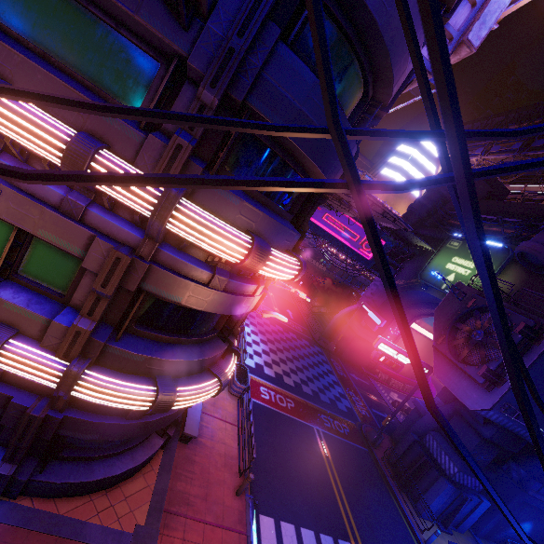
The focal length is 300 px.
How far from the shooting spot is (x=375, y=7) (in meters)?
6.32

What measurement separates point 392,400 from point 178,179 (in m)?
39.0

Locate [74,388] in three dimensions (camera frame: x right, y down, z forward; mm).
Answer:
(-4576, 2711, 6950)

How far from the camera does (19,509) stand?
796cm

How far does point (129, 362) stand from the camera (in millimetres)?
7644

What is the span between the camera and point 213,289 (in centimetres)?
781

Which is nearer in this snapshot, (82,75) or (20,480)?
(82,75)

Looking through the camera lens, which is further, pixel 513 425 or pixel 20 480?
pixel 513 425

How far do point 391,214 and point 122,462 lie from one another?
13.1 m

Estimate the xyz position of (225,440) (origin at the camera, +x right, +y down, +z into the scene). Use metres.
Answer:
(-2.19, 8.05, 14.14)

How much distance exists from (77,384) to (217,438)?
8974mm

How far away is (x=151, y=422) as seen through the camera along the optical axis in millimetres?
9072

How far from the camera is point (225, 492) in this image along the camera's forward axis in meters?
11.7

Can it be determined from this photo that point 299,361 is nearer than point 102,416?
No

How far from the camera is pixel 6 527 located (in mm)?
7547

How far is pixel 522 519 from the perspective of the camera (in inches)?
744

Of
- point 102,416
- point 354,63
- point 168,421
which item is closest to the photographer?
point 354,63

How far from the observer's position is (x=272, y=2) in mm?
5566

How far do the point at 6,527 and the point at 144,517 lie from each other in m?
3.53

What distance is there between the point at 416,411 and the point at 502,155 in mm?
50074

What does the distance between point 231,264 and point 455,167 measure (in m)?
6.79

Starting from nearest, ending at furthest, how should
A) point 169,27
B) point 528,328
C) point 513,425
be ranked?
1. point 169,27
2. point 528,328
3. point 513,425

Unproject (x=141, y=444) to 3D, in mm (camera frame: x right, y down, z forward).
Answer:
(-4669, 6182, 10630)
